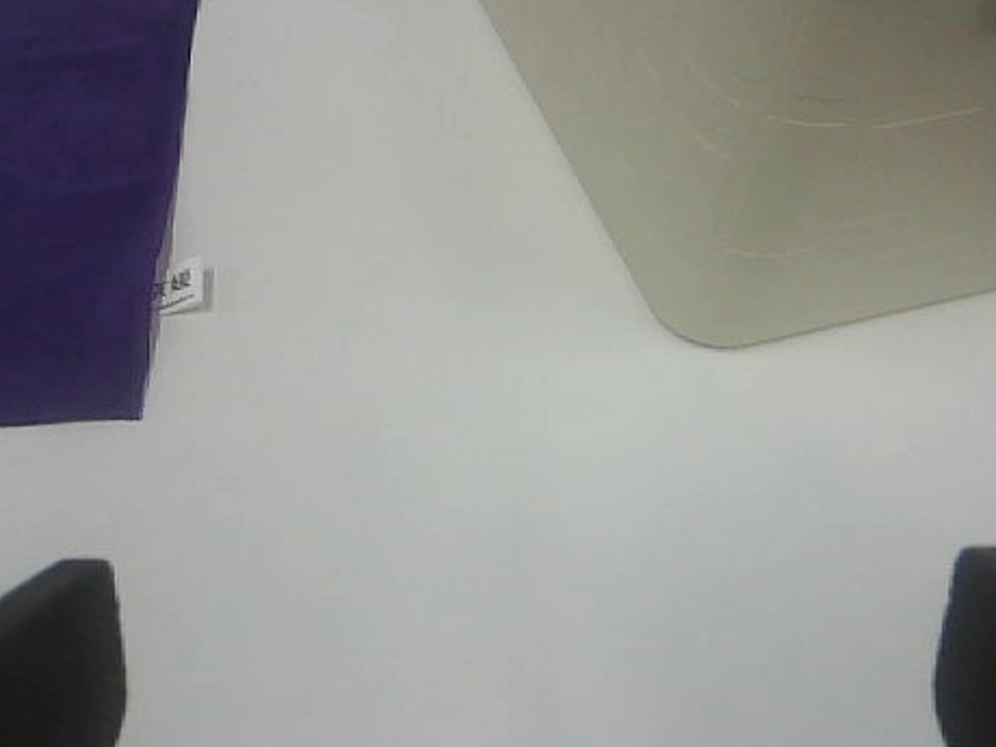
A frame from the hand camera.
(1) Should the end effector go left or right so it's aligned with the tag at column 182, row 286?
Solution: left
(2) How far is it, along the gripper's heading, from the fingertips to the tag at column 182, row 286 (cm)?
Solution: 33.8
